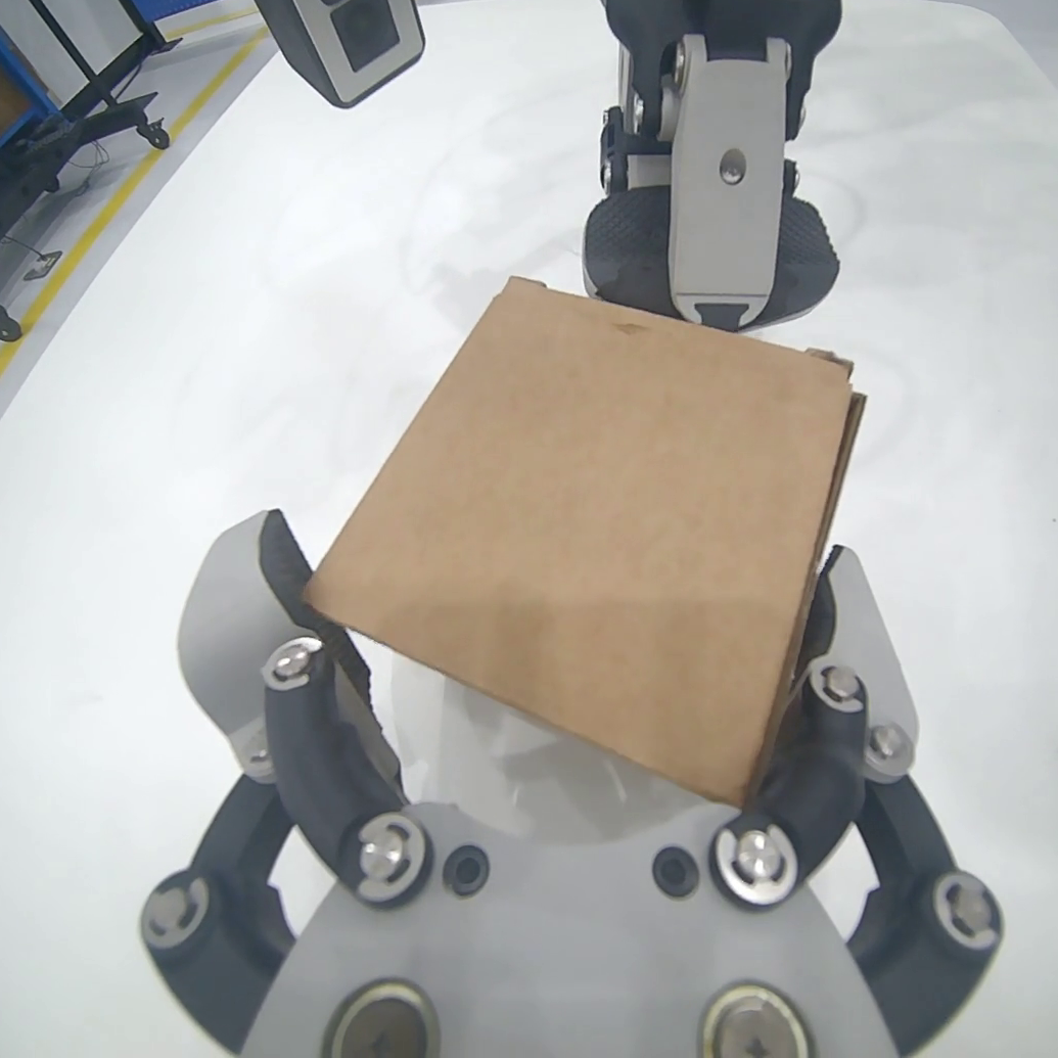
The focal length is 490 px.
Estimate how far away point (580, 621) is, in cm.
8.4
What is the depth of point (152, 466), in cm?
20.5
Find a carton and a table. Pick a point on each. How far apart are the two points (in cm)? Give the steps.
Carton: at (586, 511), depth ≈ 9.2 cm
Table: at (976, 490), depth ≈ 17.0 cm
Gap in the image plane ≈ 14.2 cm
Depth gap = 17.0 - 9.2 = 7.8 cm
Total distance = √(gap in the image plane² + depth gap²) = √(14.2² + 7.8²) = 16.2 cm
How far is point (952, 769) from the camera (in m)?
0.13
